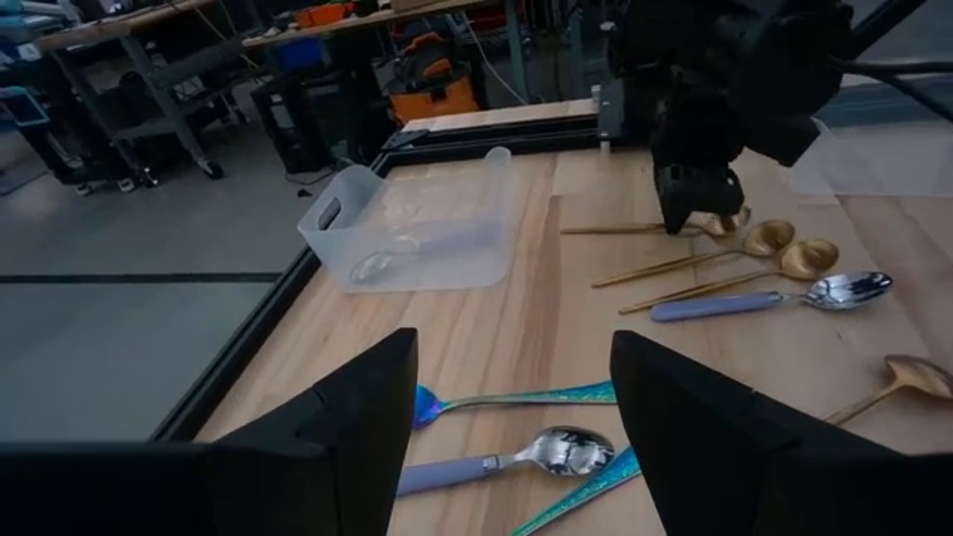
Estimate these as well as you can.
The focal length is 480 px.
> Based on the photo, which is closer to the gripper's fingertips: the teal handle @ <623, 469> or the silver-bowled spoon @ <842, 291>?
the teal handle
> For reaching the silver-bowled spoon @ <842, 291>, does the teal-handled spoon @ <597, 393> go up or down in the picture?
up
> Can you tell me if the silver-bowled spoon @ <842, 291> is right or left of the teal-handled spoon @ <597, 393> in this shot?
right
